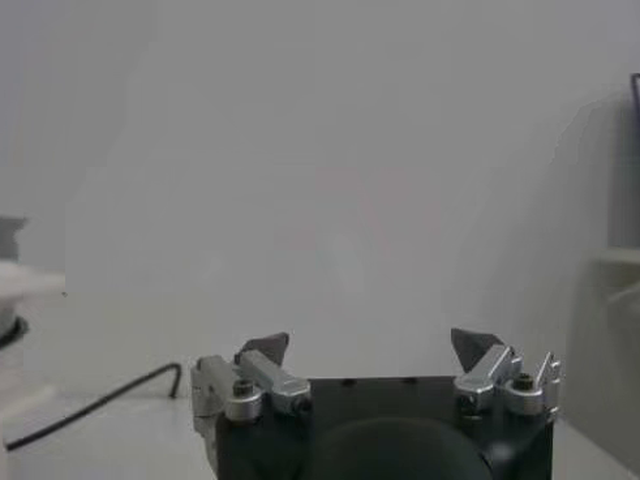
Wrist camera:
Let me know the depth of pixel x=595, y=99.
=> 58.1 centimeters
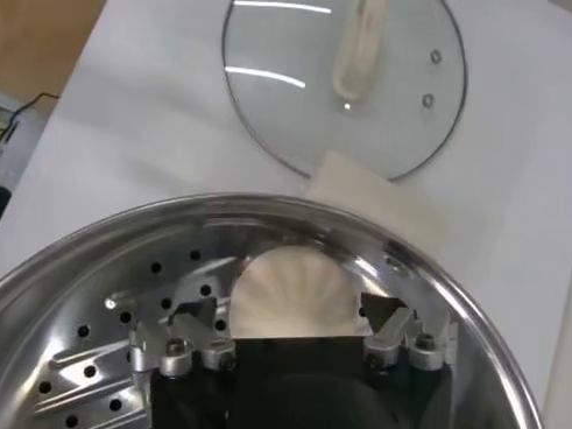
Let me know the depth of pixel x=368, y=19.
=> 37.8 centimeters
